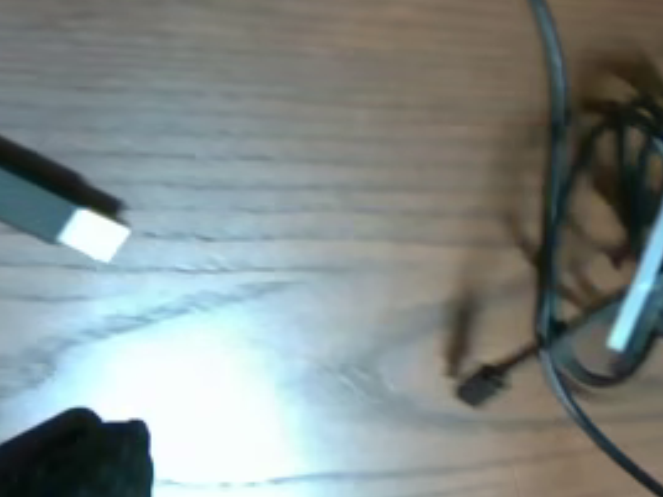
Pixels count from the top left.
| distance from camera to point (303, 60) | 23.7 cm |
| dist point (303, 60) to point (307, 75) | 0.5 cm |
| point (594, 203) depth estimate | 28.1 cm |
| point (300, 317) z-depth | 26.7 cm |
| lens-to-point (63, 335) distance | 25.0 cm |
| point (204, 102) distance from lens | 23.4 cm |
| point (307, 75) camera range | 23.8 cm |
| depth of point (402, 347) | 28.2 cm |
